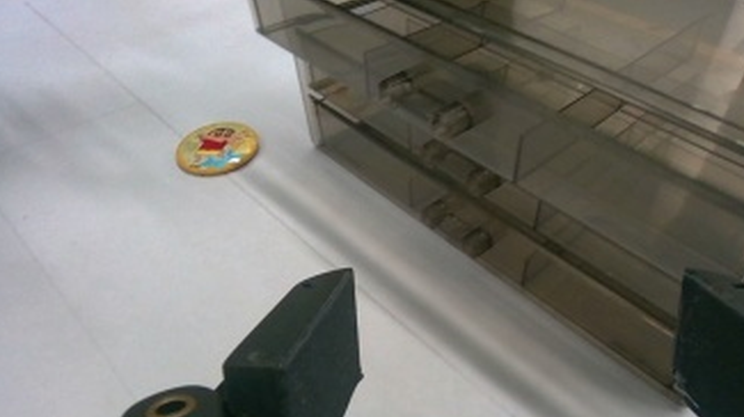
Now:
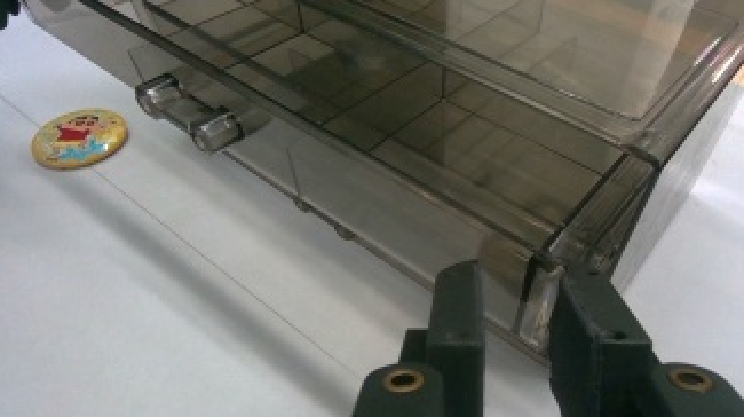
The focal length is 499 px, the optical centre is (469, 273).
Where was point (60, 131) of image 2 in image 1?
[202, 141]
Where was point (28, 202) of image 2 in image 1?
[174, 204]
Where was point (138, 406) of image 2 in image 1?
hidden
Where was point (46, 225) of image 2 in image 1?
[190, 226]
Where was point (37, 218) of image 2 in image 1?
[182, 219]
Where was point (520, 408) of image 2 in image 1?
out of view
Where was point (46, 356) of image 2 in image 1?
[194, 346]
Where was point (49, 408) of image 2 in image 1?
hidden
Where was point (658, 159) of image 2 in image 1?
out of view
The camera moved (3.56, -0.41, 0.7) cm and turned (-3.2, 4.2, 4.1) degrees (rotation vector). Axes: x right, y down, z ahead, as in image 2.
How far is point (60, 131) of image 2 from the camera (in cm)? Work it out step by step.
In image 1: (202, 141)
Lens distortion: small
Corrected for the turn = (202, 141) rotated by (3.2, -4.2, -4.1) degrees = (138, 126)
Disparity in x = 138 - 60 = 78 px
Pixels from centre = 138 - 469 = -331 px
Depth = (focal length * move right - pixels from centre * move ahead) / disparity = (499 * 3.56 - (-331) * 0.7) / 78 = (1776.44 - (-231.7)) / 78 = 2008.14 / 78 = 25.7 cm
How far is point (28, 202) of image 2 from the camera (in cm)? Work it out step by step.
In image 1: (174, 204)
Lens distortion: small
Corrected for the turn = (174, 204) rotated by (3.2, -4.2, -4.1) degrees = (114, 195)
Disparity in x = 114 - 28 = 86 px
Pixels from centre = 114 - 469 = -355 px
Depth = (focal length * move right - pixels from centre * move ahead) / disparity = (499 * 3.56 - (-355) * 0.7) / 86 = (1776.44 - (-248.5)) / 86 = 2024.94 / 86 = 23.5 cm
